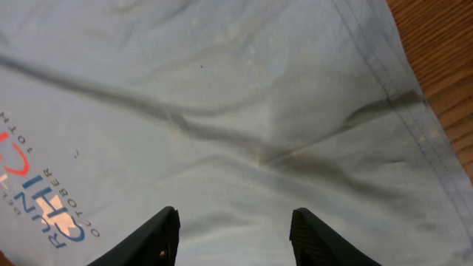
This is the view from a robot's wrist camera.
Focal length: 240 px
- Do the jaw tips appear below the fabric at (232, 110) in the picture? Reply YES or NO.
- YES
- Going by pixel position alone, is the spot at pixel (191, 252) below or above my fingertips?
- below
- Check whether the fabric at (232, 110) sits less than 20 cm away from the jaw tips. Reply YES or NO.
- YES
